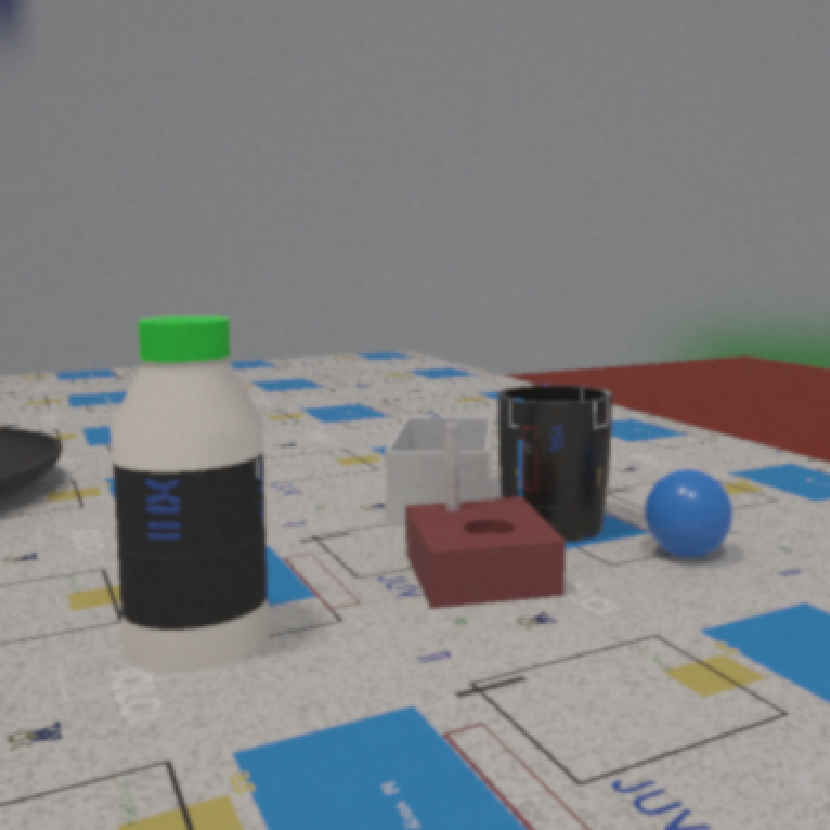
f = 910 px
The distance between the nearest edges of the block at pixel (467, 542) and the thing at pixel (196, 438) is 62 millimetres.
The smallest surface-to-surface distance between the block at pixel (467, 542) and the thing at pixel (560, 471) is 5 millimetres.
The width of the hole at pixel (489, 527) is 22 millimetres.
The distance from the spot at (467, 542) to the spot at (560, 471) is 78 millimetres.
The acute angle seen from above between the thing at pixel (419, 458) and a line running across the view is 84 deg.
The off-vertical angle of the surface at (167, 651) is 0 deg.
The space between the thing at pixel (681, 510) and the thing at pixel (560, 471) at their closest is 25 millimetres.
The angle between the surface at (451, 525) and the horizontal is 1 deg.
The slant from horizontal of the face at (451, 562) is 89 deg.
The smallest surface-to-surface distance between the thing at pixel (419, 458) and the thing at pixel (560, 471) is 5 millimetres.
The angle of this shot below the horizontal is 11 deg.
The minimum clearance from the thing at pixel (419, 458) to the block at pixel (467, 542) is 31 millimetres.
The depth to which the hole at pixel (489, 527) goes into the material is 6 millimetres.
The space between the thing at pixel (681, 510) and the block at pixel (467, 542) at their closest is 51 millimetres.
